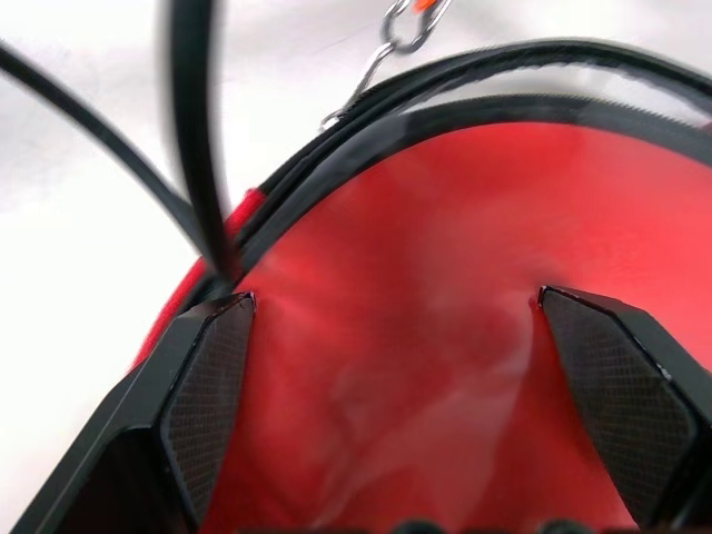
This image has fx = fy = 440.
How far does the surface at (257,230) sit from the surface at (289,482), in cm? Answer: Roughly 5.4 centimetres
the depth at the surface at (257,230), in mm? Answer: Roughly 102 millimetres
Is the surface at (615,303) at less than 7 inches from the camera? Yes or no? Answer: Yes
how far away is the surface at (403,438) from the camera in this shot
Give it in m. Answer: Roughly 0.091 metres
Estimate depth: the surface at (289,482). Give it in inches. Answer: Roughly 3.4 inches
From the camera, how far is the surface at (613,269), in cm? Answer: Roughly 10.8 centimetres
